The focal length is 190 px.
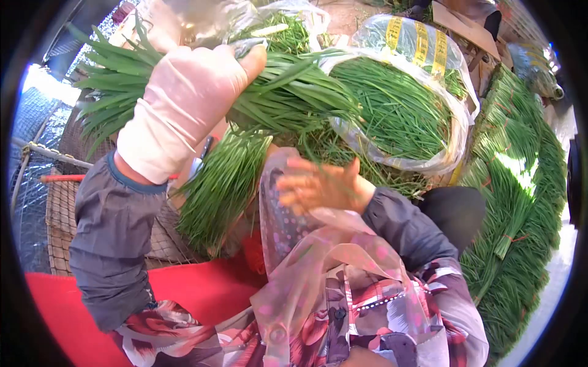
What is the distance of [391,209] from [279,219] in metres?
0.261

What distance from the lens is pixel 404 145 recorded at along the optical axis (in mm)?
549

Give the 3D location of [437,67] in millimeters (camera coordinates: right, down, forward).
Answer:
(600, -488, 514)

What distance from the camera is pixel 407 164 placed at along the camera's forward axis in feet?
1.741

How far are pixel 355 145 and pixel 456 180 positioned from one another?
0.563 metres

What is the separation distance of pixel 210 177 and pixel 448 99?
895 millimetres

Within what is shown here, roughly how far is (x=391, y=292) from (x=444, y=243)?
0.466ft

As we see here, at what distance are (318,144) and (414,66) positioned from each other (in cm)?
53.8

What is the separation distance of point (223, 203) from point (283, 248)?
0.269 meters

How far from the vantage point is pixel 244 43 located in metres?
0.606

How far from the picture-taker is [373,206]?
0.976 feet

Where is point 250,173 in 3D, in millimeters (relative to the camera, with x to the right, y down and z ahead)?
(-142, -29, 573)

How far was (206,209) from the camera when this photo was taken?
22.85 inches

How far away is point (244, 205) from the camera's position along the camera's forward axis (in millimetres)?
584

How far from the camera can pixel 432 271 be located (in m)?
0.205

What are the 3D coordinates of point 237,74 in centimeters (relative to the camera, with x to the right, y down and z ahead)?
(-4.5, -8.4, 12.4)

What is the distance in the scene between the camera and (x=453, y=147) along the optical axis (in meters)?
0.471

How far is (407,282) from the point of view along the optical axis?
0.177m
